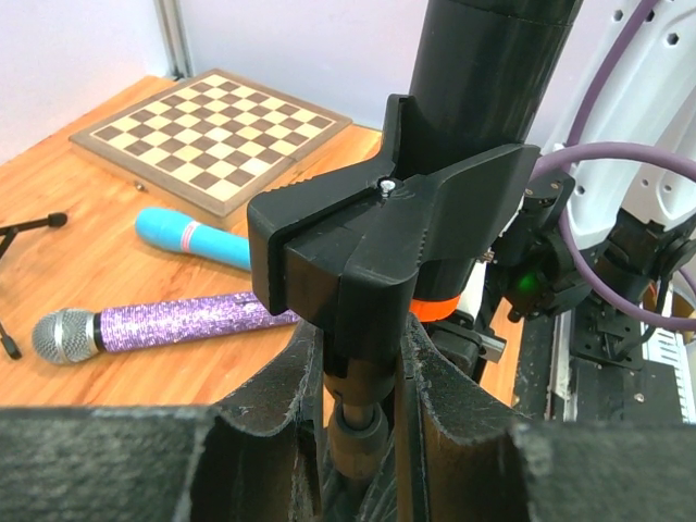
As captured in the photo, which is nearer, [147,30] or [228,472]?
[228,472]

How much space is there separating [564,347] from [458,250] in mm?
403

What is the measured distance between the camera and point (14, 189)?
0.62m

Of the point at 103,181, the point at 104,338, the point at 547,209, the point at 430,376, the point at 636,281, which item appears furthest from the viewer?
the point at 103,181

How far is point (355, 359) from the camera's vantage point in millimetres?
108

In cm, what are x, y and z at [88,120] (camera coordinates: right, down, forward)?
(-39.9, -21.7, 74.1)

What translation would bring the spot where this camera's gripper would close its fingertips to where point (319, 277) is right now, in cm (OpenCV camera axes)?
(-1.1, -1.5, -5.6)

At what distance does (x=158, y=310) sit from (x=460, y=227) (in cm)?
38.3

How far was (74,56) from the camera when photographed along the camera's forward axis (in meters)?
0.71

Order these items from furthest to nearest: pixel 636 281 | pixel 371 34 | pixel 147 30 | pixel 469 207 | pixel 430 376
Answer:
pixel 147 30, pixel 371 34, pixel 636 281, pixel 469 207, pixel 430 376

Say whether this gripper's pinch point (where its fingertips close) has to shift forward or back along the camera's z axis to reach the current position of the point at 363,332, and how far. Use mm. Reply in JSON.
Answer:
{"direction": "back", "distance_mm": 54}

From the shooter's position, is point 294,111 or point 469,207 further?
point 294,111

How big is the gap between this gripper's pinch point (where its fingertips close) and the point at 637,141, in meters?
0.23

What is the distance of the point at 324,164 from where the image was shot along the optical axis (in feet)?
2.24

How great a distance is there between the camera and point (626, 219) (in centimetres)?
41.4

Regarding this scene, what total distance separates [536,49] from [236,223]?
1.672 feet

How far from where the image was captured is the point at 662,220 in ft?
1.27

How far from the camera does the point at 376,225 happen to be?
0.324 feet

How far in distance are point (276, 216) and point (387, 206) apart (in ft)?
0.08

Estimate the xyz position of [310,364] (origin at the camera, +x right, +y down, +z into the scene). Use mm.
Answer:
(-8, 22, 98)

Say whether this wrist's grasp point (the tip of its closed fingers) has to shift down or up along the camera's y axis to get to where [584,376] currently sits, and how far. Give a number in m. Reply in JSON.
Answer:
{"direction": "down", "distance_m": 0.095}

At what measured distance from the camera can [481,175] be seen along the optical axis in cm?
11.9

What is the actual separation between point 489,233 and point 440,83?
0.05 meters

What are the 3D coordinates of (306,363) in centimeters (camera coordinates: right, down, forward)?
(-0.9, 2.1, 9.9)

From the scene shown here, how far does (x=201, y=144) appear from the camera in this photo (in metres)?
0.66

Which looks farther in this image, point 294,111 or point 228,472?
point 294,111

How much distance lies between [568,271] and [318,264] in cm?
26.5
